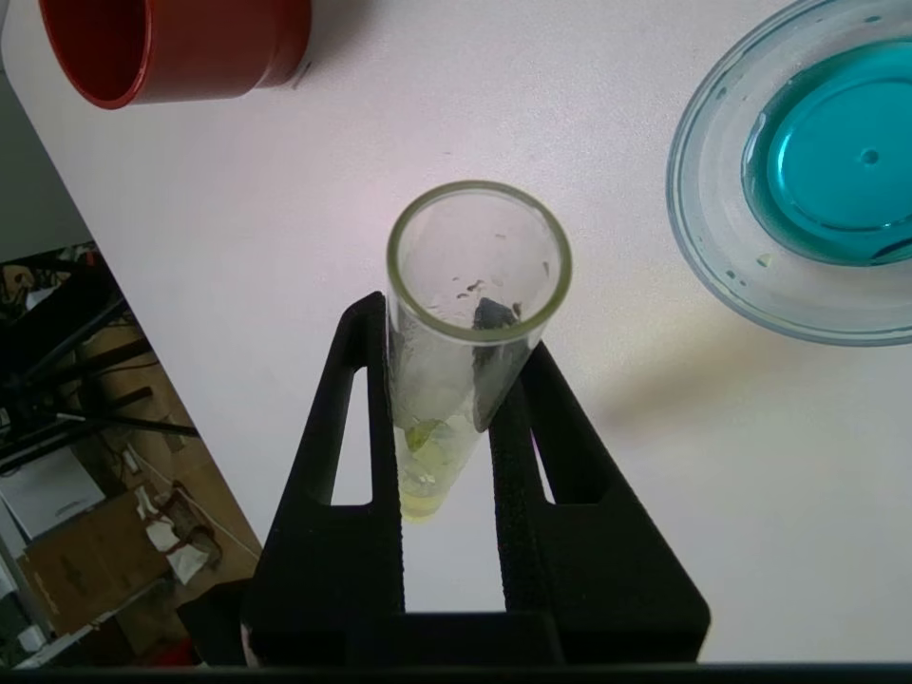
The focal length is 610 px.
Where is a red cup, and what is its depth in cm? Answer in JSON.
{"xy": [146, 50], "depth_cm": 22.4}
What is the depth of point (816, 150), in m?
0.185
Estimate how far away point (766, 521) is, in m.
0.229
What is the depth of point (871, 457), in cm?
20.1
